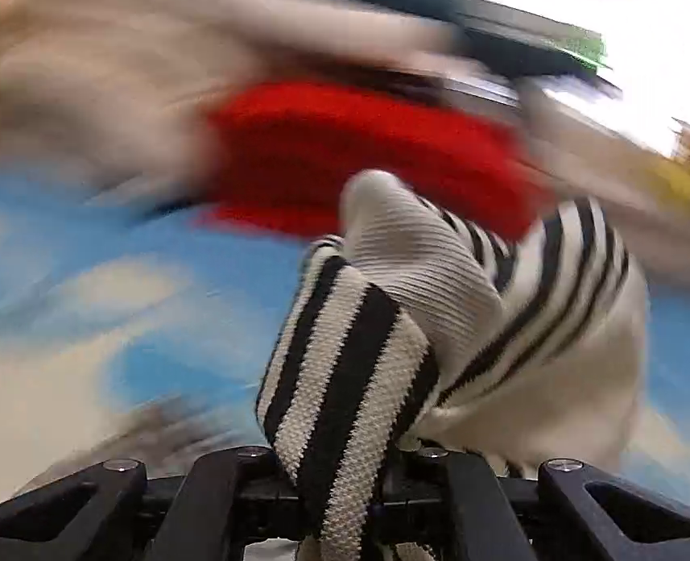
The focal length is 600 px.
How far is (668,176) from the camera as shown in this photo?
134.6cm

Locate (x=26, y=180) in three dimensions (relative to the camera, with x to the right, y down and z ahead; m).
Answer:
(-0.606, -0.192, 1.026)

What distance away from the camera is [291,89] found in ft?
3.23

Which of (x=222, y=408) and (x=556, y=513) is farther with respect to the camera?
(x=222, y=408)

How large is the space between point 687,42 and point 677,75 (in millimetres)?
149

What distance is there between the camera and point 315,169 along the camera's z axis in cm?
92.1

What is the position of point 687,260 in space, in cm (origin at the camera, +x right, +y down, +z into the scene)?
(84.4, -5.1, 131.3)

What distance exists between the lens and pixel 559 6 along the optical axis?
209.0 centimetres

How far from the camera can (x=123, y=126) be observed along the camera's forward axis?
95.4cm

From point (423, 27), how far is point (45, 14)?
0.74m

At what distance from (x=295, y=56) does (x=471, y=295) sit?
0.99 metres

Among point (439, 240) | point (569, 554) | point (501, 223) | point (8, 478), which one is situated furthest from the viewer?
point (501, 223)

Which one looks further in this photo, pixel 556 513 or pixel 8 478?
pixel 8 478

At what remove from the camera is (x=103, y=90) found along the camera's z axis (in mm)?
975

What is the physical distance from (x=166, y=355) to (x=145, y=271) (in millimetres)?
240

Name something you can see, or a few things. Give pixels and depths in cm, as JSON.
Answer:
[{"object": "striped garment", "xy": [365, 355], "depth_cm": 9.6}]

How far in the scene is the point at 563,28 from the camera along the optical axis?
6.918 feet

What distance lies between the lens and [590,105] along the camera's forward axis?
6.883 ft
